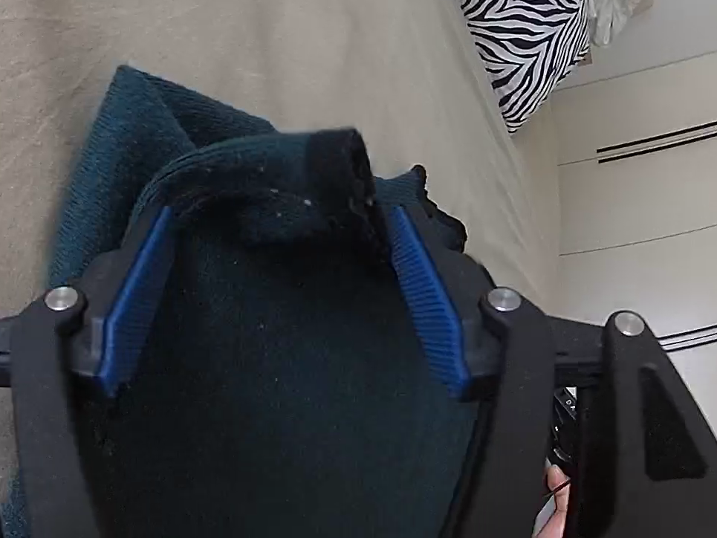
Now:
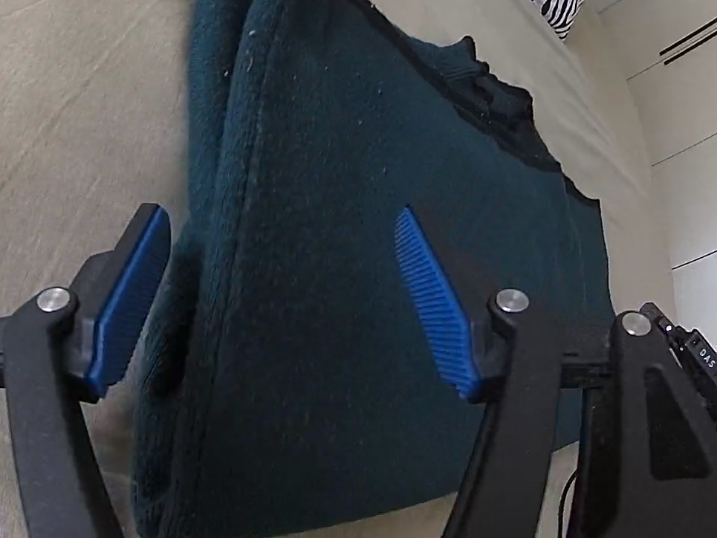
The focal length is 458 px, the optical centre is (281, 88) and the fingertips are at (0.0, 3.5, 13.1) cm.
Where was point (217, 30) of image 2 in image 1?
[96, 221]
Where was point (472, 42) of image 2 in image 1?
[422, 172]
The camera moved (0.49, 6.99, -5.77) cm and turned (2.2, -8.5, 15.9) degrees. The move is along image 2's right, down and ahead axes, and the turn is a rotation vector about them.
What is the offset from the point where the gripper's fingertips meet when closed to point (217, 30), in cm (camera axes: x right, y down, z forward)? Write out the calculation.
Same point in image 1: (96, 221)
Lens distortion: significant, but it mostly cancels in the depth
Corrected for the turn = (96, 221) rotated by (-2.2, 8.5, -15.9) degrees = (212, 270)
Disparity in y = 270 - 30 = 240 px
Pixels from centre = 270 - 88 = 182 px
Depth = (focal length * move down - pixels from centre * move ahead) / disparity = (458 * 6.99 - 182 * (-5.77)) / 240 = (3201.42 - (-1050.14)) / 240 = 4251.56 / 240 = 17.7 cm
Right of the camera = (x - centre x) * depth / focal length = (217 - 281) * 17.7 / 458 = -2.5 cm
Down from the camera = (y - centre y) * depth / focal length = (30 - 88) * 17.7 / 458 = -2.2 cm
Offset = (right, down, depth) - fingertips = (-2.5, -2.2, 17.7) - (0.0, 3.5, 13.1) = (-2.5, -5.7, 4.6) cm
Would closing now pinch that exact spot? no
